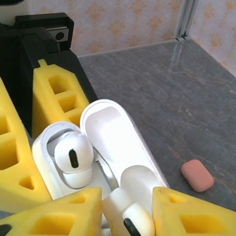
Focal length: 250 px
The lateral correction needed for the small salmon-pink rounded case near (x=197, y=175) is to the right.
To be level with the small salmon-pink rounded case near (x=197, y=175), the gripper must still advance 28 cm.
